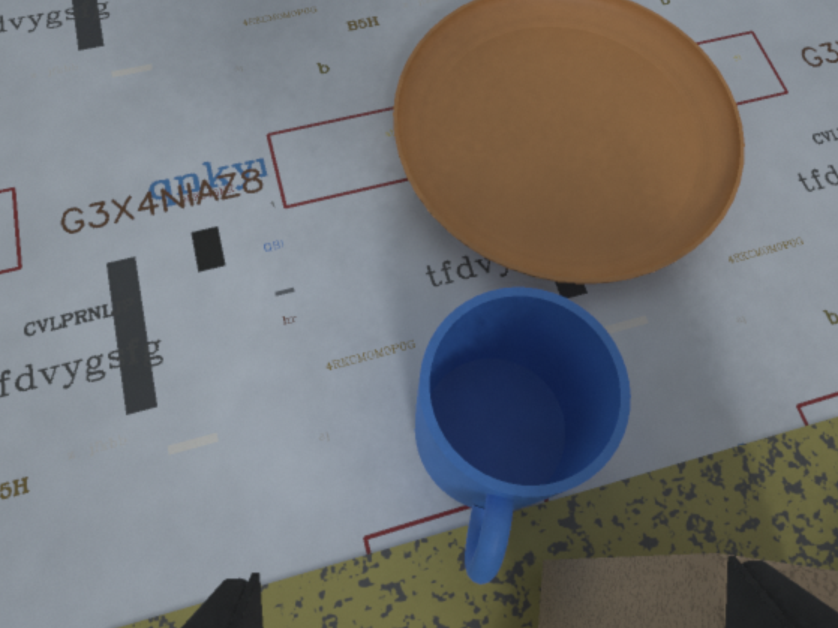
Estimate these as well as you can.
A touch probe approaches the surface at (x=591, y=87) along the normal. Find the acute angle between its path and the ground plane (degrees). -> 90
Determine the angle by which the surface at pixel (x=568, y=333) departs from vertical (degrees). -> 0
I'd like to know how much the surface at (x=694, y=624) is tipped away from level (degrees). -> 90
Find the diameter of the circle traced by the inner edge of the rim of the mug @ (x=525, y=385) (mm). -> 68
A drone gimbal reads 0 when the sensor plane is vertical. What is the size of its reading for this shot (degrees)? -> 71
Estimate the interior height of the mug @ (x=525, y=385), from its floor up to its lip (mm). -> 82
